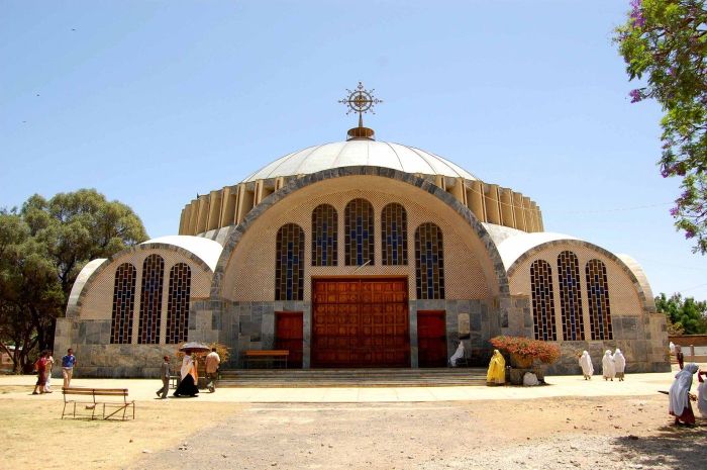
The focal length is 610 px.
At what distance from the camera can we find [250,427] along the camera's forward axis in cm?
1025

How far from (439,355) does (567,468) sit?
48.7 feet

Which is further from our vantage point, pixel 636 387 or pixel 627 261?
pixel 627 261

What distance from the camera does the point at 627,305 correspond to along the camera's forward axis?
21.3 m

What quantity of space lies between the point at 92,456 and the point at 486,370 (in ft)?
44.5

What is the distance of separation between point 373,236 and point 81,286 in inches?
415

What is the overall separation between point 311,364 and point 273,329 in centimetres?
183

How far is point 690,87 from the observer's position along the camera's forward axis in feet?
27.4

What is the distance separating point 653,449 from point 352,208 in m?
15.4

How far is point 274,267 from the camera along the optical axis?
71.7ft

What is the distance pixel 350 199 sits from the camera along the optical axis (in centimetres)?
2228

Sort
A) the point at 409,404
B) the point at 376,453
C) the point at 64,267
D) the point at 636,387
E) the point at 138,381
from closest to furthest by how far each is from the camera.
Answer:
the point at 376,453, the point at 409,404, the point at 636,387, the point at 138,381, the point at 64,267

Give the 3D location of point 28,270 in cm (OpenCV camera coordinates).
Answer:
(-1477, 161, 2762)

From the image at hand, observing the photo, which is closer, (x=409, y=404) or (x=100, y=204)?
(x=409, y=404)

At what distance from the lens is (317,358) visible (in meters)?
21.5

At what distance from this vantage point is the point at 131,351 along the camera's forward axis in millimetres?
20812

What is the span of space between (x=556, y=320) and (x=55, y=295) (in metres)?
21.9

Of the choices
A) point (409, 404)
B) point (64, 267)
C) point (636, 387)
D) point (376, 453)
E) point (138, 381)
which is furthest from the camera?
point (64, 267)

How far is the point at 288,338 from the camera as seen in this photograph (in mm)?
21594

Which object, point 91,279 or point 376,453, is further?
point 91,279

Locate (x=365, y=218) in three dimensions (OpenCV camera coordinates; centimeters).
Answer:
(42, -59, 2214)

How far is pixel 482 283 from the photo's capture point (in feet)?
71.1

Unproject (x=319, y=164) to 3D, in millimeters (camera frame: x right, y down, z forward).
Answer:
(-1512, -3160, 27141)
